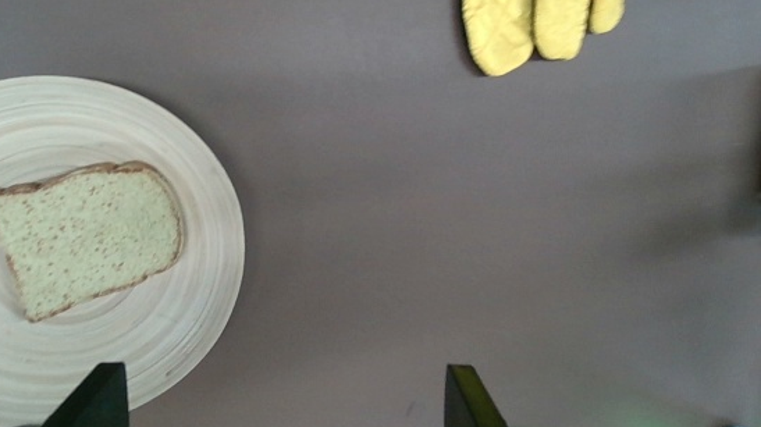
the toast real width (mm):
142
